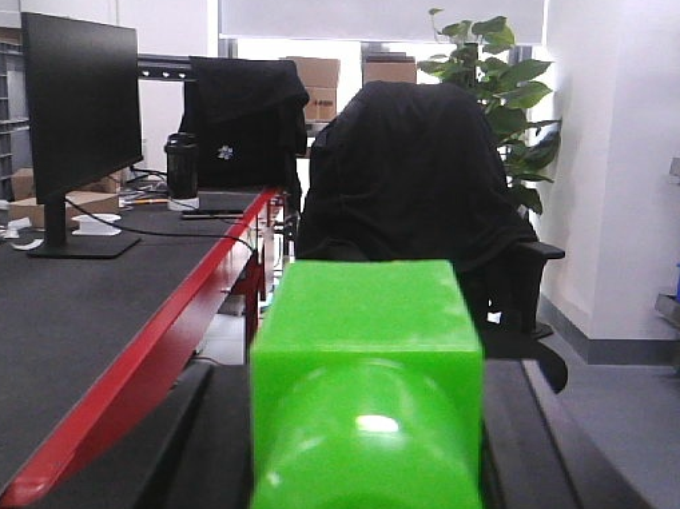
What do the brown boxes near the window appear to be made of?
Cardboard
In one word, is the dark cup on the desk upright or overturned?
Upright
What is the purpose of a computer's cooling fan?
A cooling fan moves air through the computer to carry heat away from its components.
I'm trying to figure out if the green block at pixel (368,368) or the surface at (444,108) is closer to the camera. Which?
Closer: the green block at pixel (368,368)
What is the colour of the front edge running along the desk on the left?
The edge of the desk is red.
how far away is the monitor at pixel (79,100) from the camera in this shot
48.5 inches, roughly.
